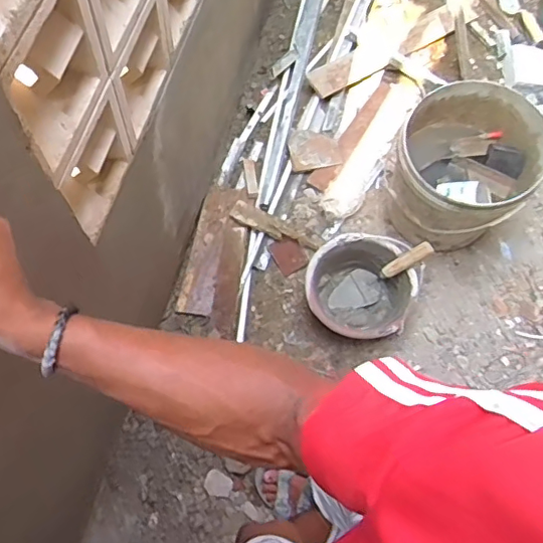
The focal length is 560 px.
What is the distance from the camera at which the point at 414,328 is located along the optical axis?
1403mm

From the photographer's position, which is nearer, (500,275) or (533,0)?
(500,275)

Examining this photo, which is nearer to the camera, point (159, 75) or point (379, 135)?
point (159, 75)

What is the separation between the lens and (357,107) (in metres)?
1.60

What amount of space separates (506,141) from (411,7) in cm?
68.3

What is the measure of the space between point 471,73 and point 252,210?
2.493 ft

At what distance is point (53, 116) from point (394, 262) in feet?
2.73

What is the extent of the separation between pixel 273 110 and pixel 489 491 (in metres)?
1.50

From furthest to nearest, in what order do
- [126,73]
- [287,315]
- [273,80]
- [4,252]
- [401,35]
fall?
[401,35], [273,80], [287,315], [126,73], [4,252]

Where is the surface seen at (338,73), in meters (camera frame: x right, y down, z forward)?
(0.185, -0.554, 1.574)

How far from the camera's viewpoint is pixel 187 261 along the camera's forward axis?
1448mm

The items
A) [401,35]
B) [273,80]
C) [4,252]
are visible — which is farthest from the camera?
[401,35]

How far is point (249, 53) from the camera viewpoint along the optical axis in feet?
5.38

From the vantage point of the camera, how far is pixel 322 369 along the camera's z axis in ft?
4.50

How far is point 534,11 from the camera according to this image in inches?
67.40

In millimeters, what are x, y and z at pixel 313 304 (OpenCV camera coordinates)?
(91, 72, 1301)

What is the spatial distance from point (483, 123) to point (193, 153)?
67.9 cm

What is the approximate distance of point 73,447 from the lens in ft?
3.91

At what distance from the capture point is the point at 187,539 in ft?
4.01

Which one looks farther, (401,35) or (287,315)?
(401,35)

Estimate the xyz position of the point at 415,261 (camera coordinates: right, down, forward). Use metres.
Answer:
(0.310, -0.023, 1.267)

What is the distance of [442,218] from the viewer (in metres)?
1.26

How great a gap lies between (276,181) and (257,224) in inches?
5.32
